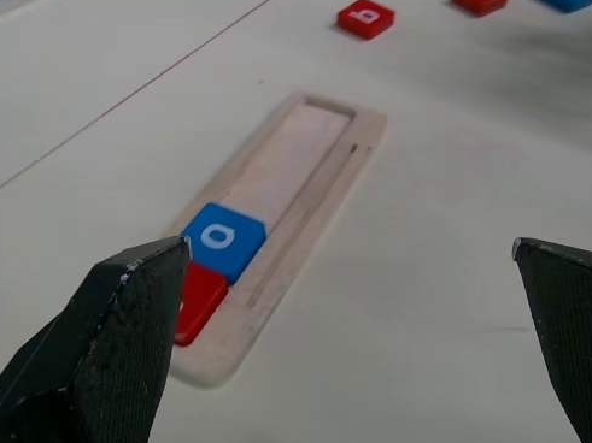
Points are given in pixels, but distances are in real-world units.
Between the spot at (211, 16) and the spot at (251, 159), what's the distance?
roughly 16.1 cm
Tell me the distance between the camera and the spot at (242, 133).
roughly 26.3 cm
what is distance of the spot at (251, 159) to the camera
roughly 24.9 cm
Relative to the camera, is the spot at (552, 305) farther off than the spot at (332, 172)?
nope
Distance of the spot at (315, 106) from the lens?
roughly 27.6 cm
